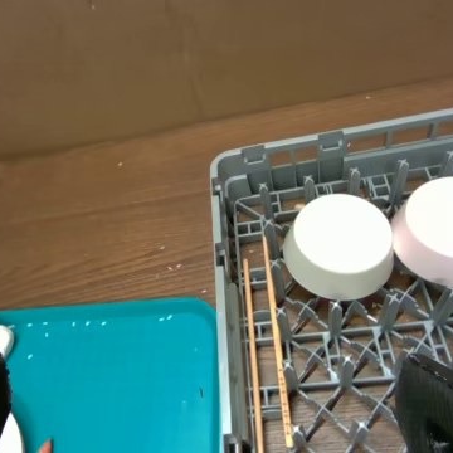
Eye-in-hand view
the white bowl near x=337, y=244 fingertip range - 34.7 centimetres
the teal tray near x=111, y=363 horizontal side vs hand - Left
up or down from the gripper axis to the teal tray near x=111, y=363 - Down
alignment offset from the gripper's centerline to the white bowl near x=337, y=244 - Right 13.6 centimetres / down 11.9 centimetres
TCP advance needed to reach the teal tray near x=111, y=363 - 31.5 centimetres
